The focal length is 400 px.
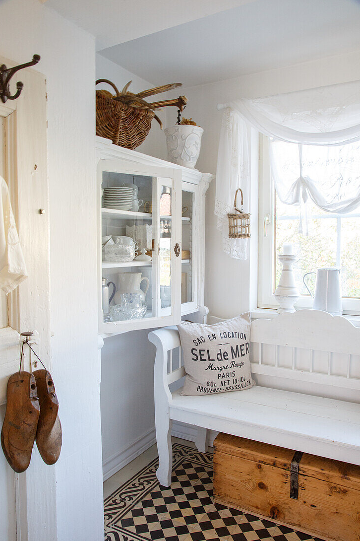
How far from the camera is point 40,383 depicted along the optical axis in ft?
4.36

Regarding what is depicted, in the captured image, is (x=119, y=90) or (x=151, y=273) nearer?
(x=151, y=273)

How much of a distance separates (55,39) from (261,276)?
71.1 inches

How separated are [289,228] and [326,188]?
1.26 ft

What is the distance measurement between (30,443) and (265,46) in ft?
7.09

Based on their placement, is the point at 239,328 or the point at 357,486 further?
the point at 239,328

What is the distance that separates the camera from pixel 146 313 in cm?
202

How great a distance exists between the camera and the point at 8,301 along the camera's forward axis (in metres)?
1.28

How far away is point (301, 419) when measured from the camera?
6.57 feet

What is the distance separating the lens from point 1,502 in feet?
4.14

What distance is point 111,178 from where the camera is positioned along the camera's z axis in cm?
182

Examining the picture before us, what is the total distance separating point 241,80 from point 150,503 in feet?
8.24

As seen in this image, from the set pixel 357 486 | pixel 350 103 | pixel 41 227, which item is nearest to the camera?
pixel 41 227

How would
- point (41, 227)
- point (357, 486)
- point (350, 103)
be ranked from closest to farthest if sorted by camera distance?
point (41, 227) → point (357, 486) → point (350, 103)

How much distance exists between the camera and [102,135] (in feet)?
5.98

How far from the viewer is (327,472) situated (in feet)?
6.02

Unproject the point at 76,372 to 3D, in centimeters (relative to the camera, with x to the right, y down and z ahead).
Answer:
(-40, 40, 157)

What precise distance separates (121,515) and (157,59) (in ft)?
8.10

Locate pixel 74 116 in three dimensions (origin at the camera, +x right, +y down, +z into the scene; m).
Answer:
(-0.40, -0.59, 1.54)

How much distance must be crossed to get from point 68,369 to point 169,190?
3.35ft

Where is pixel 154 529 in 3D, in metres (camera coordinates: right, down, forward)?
(-0.12, 1.24, 1.92)

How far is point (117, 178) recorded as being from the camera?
1849 millimetres

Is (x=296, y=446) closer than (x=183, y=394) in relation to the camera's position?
Yes
